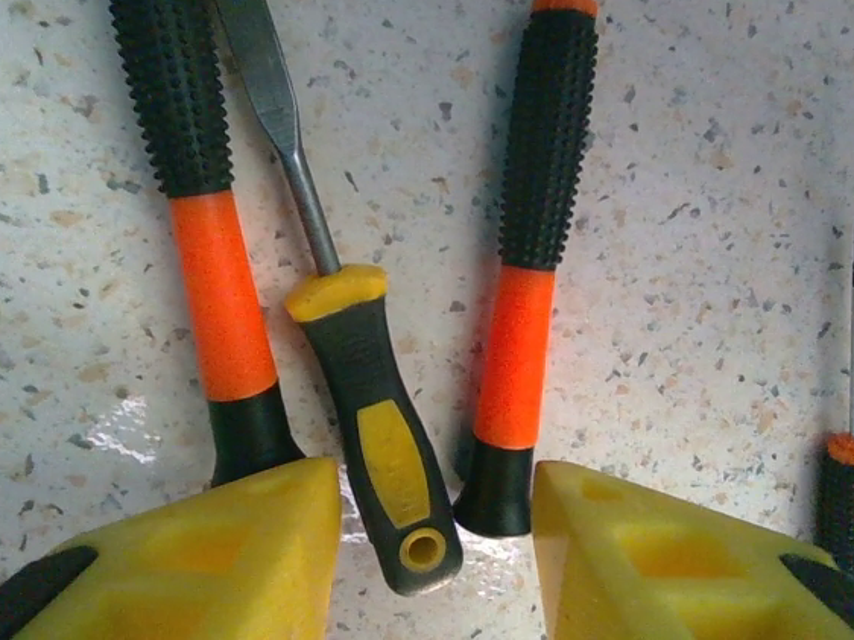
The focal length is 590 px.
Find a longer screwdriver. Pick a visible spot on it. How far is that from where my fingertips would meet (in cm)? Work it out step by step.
Where the fingertips would meet: pixel (435, 491), depth ~ 9.3 cm
Longer screwdriver: pixel (556, 61), depth ~ 9.6 cm
Ahead = object depth - fingertip depth = 9.6 - 9.3 = 0.3 cm
Right of the fingertips ~ 2.0 cm
Down from the fingertips ~ -6.9 cm
Total distance = sqrt(ahead**2 + right**2 + down**2) = sqrt(0.3**2 + 2.0**2 + (-6.9)**2) = 7.2 cm
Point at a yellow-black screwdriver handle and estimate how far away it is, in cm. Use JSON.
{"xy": [341, 306], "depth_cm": 9.3}
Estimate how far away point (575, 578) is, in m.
0.07
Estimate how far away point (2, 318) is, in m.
0.09
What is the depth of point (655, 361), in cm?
12.2
